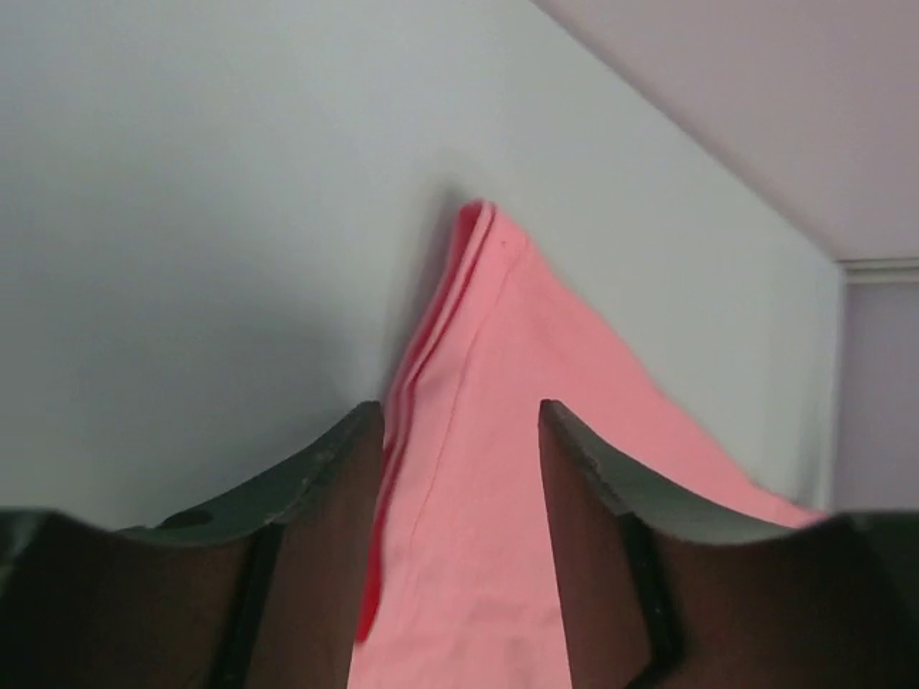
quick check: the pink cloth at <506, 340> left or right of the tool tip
Right, judging by the image.

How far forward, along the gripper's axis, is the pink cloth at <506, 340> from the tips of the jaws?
44 millimetres or so.

